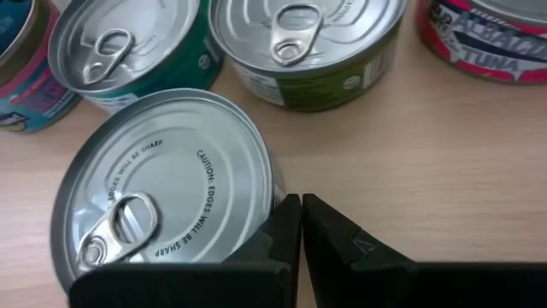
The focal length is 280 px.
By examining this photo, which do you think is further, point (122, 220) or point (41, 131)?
point (41, 131)

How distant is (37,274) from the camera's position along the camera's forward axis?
0.13 meters

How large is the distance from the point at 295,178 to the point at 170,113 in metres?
0.06

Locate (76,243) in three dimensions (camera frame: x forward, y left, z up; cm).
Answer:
(10.0, 7.3, -3.2)

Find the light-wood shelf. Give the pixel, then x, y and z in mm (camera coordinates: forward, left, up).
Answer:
(444, 162), at (110, -67, -3)

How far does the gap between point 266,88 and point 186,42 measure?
0.04 m

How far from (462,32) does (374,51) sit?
38 millimetres

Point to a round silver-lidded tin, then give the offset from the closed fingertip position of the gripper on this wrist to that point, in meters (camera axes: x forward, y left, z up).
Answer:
(167, 192), offset (-0.012, 0.048, 0.006)

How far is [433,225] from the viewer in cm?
10.3

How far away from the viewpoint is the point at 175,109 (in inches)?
4.34

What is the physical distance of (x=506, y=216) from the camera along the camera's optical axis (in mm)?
99

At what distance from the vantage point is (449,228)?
10.1 cm

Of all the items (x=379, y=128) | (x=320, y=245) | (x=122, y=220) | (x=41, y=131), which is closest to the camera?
(x=320, y=245)

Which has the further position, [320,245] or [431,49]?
[431,49]

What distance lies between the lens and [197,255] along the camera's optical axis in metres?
0.09

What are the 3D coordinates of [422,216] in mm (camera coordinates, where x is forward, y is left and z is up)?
(104, -56, -23)

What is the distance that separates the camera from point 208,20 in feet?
0.43

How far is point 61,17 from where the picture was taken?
145 millimetres

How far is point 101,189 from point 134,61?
60 mm
